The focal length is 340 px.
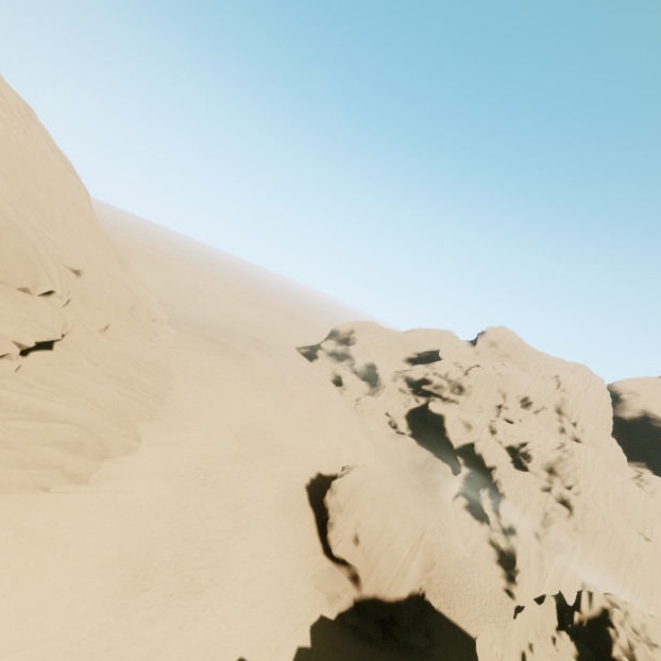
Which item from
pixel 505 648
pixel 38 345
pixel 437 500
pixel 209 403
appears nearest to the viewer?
pixel 505 648

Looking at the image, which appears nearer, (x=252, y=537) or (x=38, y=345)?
(x=38, y=345)

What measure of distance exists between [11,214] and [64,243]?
4753 mm

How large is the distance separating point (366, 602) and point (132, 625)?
13.6 metres

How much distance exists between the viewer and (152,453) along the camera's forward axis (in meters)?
21.1

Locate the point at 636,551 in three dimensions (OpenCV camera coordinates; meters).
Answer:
(29.15, 21.09, 31.92)

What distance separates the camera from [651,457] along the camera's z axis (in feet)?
215

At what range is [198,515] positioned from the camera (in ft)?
64.8

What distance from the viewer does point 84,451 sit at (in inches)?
685

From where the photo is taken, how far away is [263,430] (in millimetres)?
30503

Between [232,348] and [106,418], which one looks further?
[232,348]

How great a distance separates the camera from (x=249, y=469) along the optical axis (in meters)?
25.1

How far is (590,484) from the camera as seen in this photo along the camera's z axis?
39.1 m

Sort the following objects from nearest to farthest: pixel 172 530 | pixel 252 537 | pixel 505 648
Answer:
pixel 505 648, pixel 172 530, pixel 252 537

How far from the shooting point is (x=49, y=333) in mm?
16343

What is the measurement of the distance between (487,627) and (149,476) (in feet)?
60.6

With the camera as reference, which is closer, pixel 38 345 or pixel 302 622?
pixel 38 345

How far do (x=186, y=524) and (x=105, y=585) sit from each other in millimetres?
4524

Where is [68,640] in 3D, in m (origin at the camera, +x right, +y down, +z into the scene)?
(-9.89, 11.74, 12.86)

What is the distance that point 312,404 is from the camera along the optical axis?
44506mm

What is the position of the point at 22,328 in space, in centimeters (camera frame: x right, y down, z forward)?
(-1362, -3, 1521)

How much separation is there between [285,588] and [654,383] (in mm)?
90222

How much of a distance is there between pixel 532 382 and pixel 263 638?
60.2 meters
